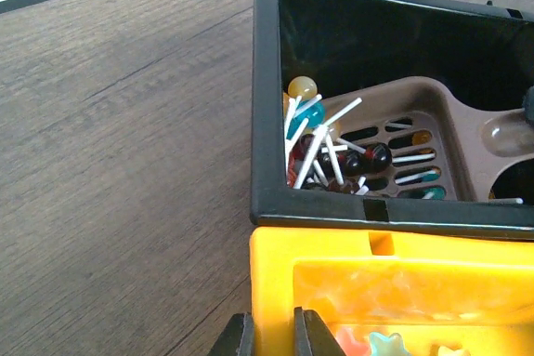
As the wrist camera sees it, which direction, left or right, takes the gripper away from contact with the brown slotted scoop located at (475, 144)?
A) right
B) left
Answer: B
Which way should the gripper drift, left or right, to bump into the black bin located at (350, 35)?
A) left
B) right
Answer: B
